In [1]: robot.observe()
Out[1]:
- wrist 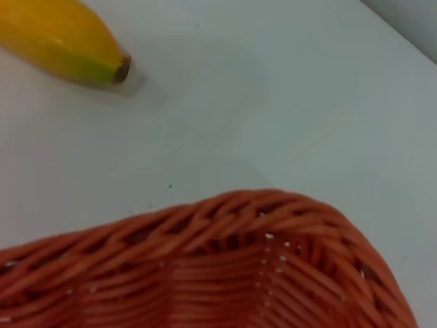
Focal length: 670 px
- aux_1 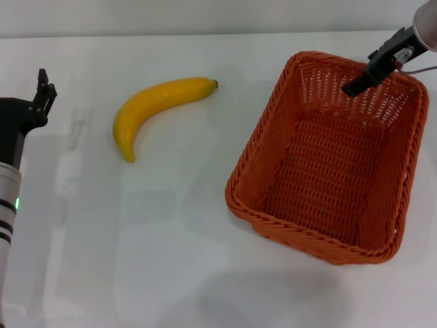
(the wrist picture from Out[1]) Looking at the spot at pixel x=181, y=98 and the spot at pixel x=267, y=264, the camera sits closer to the spot at pixel x=267, y=264.
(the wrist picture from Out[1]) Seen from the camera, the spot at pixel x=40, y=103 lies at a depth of 310 mm.
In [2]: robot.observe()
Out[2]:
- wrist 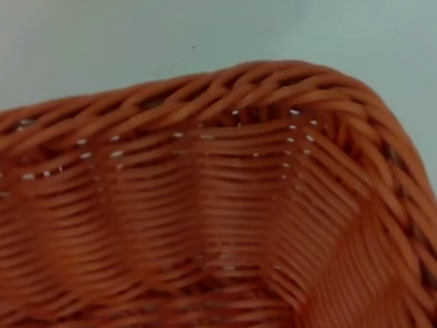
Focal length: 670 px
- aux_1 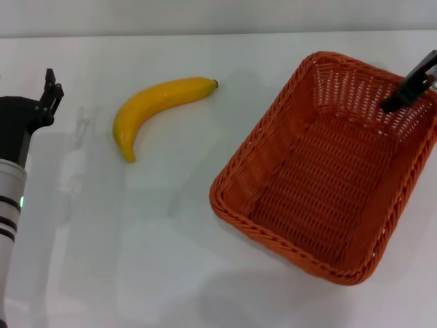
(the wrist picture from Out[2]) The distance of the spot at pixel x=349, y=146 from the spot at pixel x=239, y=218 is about 52 mm.
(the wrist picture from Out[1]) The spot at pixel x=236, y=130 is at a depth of 313 mm.
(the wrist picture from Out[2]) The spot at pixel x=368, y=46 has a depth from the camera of 301 mm.
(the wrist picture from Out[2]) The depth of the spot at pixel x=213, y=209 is 231 mm.
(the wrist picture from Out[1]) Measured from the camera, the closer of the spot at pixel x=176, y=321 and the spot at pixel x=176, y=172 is the spot at pixel x=176, y=321.
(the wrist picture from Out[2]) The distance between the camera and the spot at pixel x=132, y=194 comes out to 216 mm.
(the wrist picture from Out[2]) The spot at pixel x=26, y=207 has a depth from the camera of 209 mm.
